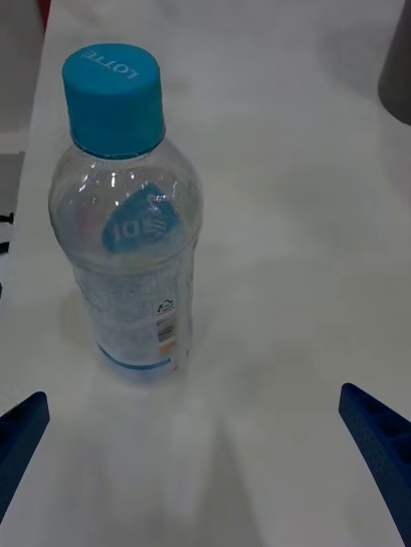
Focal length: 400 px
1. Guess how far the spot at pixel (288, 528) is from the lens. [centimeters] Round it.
approximately 23 centimeters
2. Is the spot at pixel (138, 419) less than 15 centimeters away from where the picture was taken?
no
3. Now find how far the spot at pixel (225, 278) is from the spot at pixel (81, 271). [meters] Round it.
approximately 0.18 meters
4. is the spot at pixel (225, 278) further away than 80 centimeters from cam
no
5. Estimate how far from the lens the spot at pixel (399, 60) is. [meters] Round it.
approximately 0.46 meters
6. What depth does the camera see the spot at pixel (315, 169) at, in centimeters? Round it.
approximately 42 centimeters
